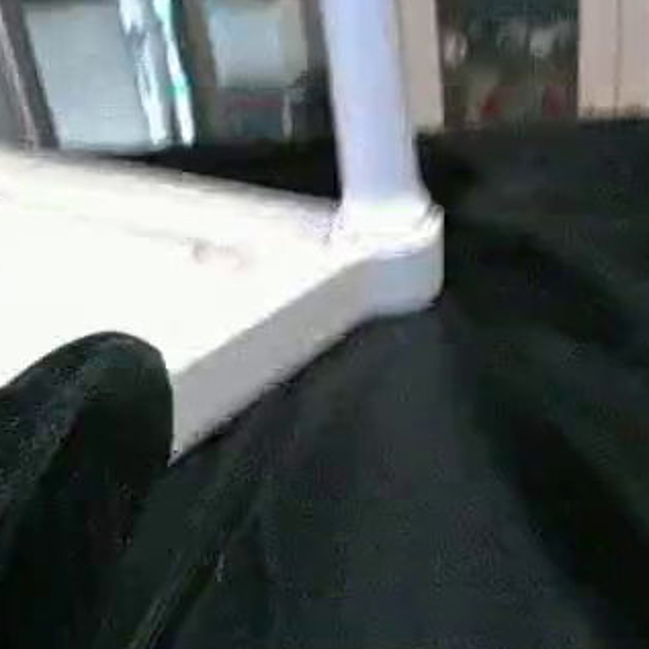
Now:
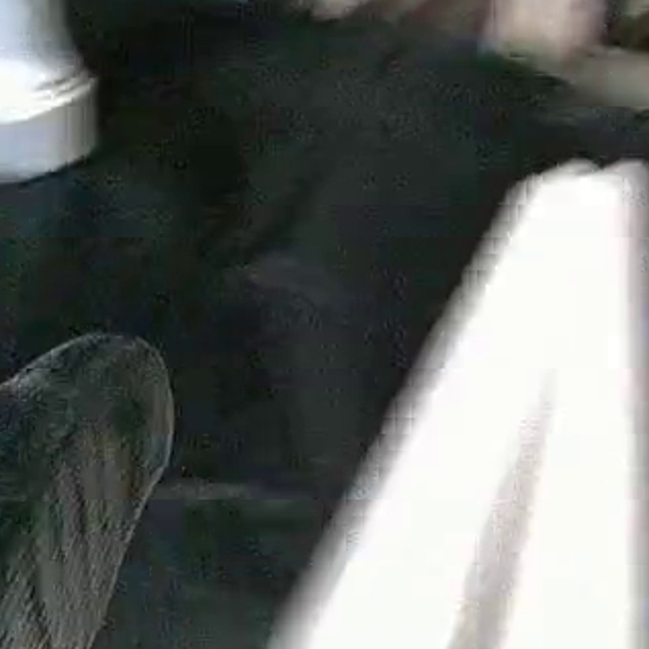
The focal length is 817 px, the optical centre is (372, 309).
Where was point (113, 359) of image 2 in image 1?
on the gripper
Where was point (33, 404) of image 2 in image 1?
on the gripper
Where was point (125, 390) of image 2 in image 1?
on the gripper
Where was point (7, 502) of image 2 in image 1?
on the gripper
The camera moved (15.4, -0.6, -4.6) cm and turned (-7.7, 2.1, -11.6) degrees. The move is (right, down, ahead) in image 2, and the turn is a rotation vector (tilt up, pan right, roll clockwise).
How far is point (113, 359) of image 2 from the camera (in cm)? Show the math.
Match in image 1: it moves with the camera, so can't triangulate
Estimated depth ~ 8.9 cm
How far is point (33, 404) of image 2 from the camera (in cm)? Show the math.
Match in image 1: it moves with the camera, so can't triangulate
Estimated depth ~ 8.0 cm
